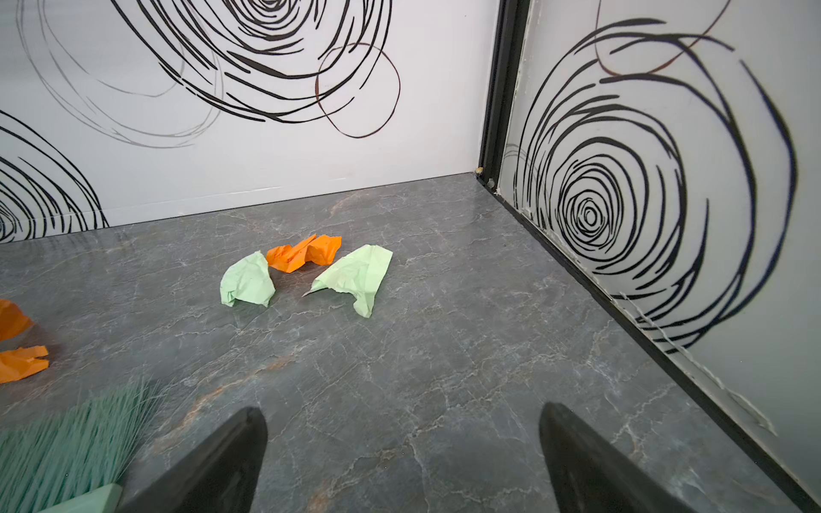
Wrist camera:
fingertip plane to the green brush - 5.2 cm
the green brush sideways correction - Left: 21.8 cm
